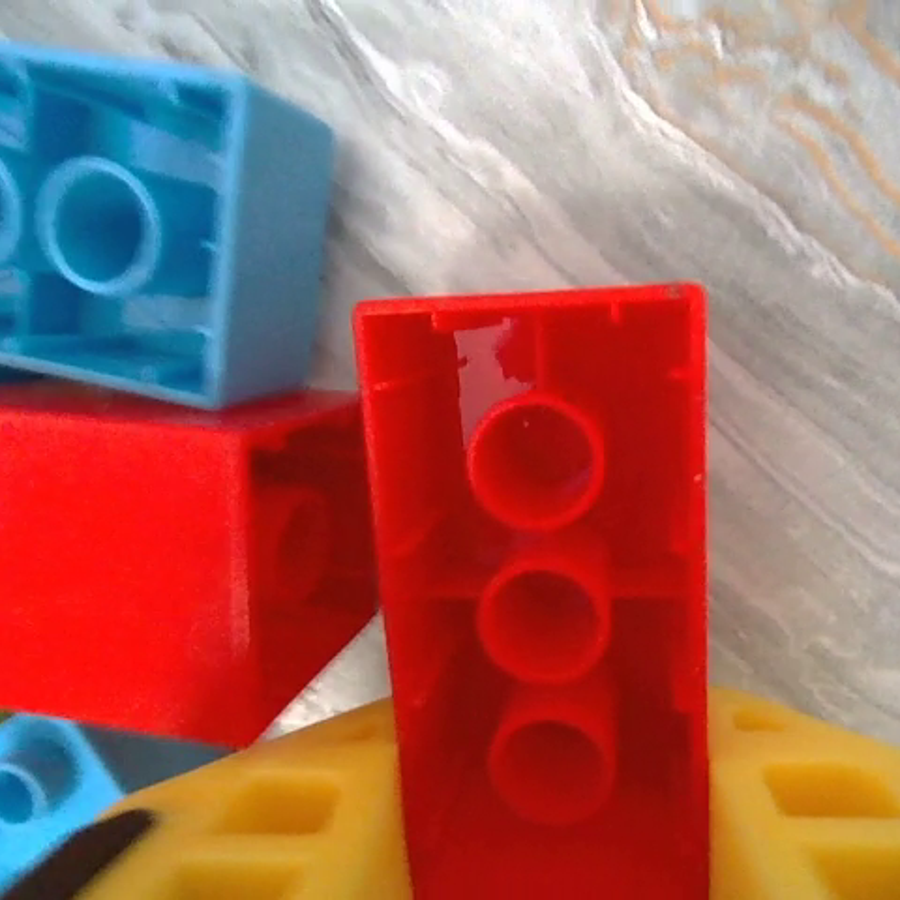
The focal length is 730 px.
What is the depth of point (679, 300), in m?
0.06
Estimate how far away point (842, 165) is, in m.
0.08
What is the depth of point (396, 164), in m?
0.09
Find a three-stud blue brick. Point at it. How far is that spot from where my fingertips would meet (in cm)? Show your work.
Where the fingertips would meet: pixel (554, 728), depth: about 9.3 cm
Three-stud blue brick: pixel (120, 252), depth: about 7.8 cm
Ahead = object depth - fingertip depth = 7.8 - 9.3 = -1.5 cm
Right of the fingertips: about -4.7 cm
Down from the fingertips: about -5.7 cm
Straight-line distance = sqrt(ahead^2 + right^2 + down^2) = sqrt((-1.5)^2 + (-4.7)^2 + (-5.7)^2) = 7.5 cm
